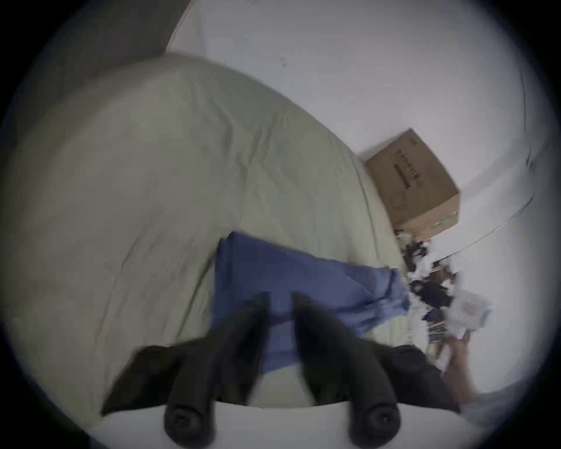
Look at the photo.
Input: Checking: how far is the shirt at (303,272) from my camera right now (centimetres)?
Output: 24.8 cm
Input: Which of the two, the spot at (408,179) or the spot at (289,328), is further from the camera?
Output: the spot at (408,179)
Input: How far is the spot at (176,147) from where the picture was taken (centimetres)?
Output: 21.4 cm
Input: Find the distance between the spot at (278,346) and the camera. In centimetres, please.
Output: 18.0 cm
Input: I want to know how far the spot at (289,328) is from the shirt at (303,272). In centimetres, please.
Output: 8.7 cm
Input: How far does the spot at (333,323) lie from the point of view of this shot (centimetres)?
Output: 7.0 cm
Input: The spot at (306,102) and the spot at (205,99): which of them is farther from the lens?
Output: the spot at (306,102)
